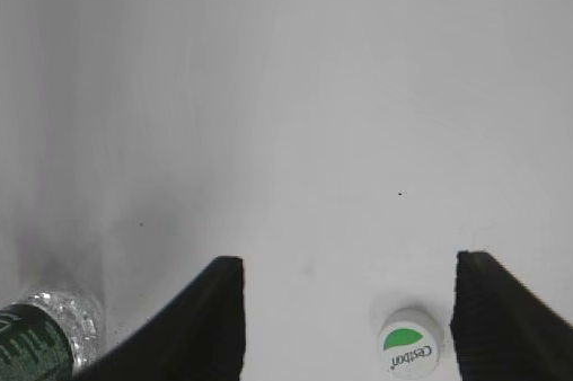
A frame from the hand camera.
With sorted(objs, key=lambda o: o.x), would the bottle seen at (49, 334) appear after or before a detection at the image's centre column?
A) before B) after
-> A)
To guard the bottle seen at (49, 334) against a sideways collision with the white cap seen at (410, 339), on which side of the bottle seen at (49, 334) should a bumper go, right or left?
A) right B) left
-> A)
